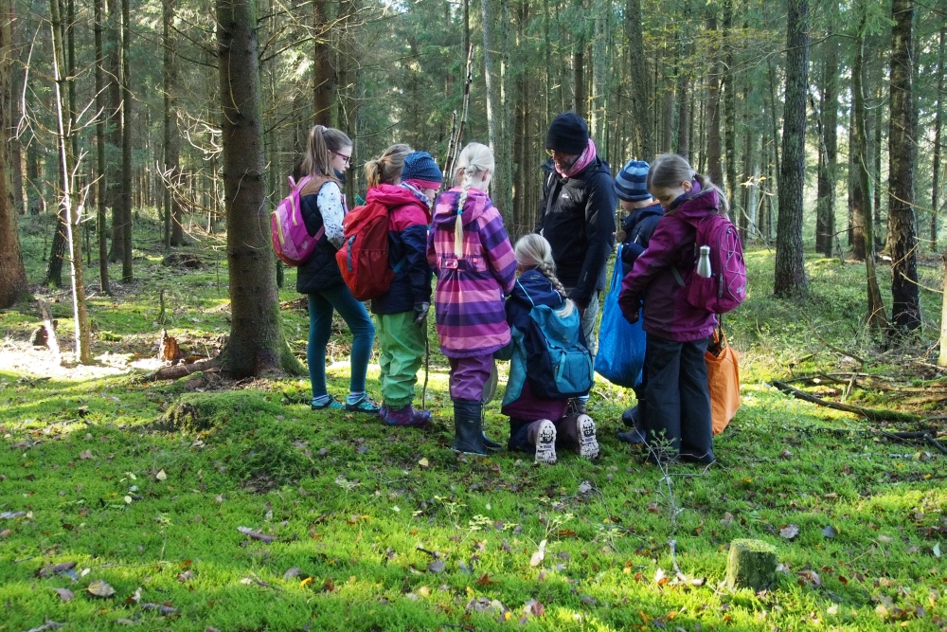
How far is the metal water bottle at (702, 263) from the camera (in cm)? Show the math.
Edge pixels: (703, 244), (705, 278)
Actual span ≈ 22.8 cm
Apparent span = √((705 - 703)² + (278 - 244)²) = 34 px
Focal length ≈ 640 px
Distance = focal length × actual span / apparent span = 640 × 22.8 / 34 = 429.2 cm
